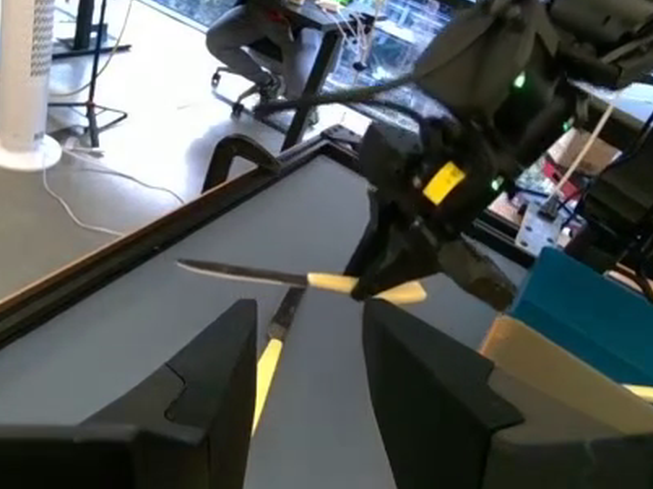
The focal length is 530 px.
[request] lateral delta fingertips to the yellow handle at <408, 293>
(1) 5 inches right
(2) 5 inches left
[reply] (1) 5 inches right
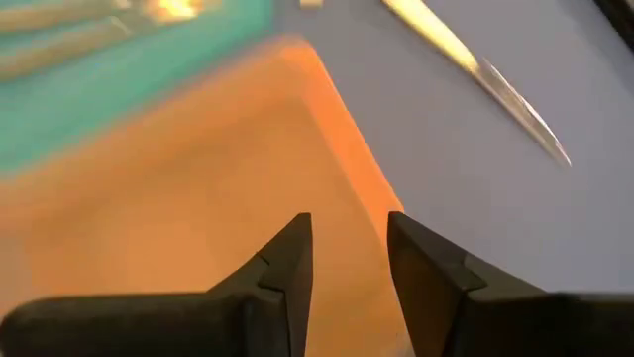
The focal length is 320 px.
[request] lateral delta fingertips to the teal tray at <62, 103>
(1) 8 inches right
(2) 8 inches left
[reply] (2) 8 inches left
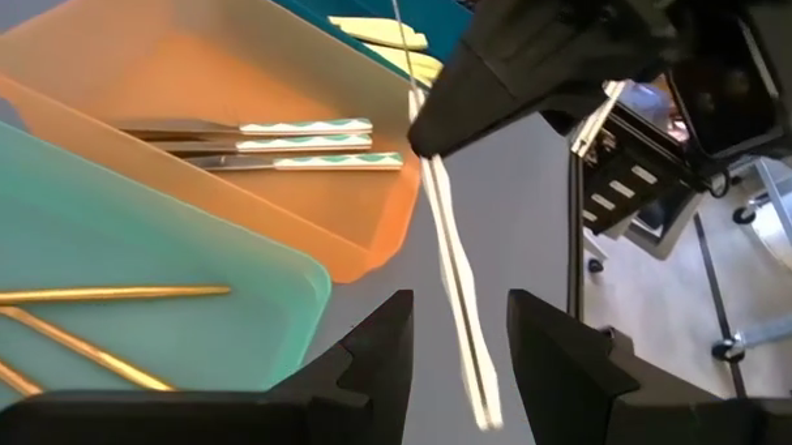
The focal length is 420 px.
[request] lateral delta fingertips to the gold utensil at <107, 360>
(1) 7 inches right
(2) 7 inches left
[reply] (2) 7 inches left
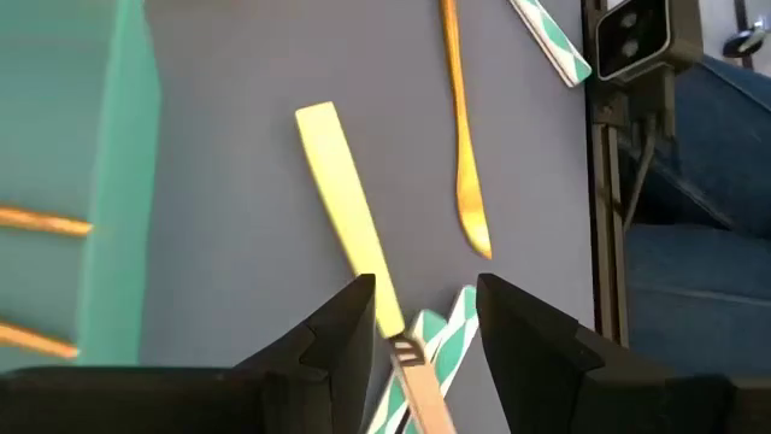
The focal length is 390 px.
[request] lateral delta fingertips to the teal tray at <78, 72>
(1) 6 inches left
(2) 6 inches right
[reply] (1) 6 inches left
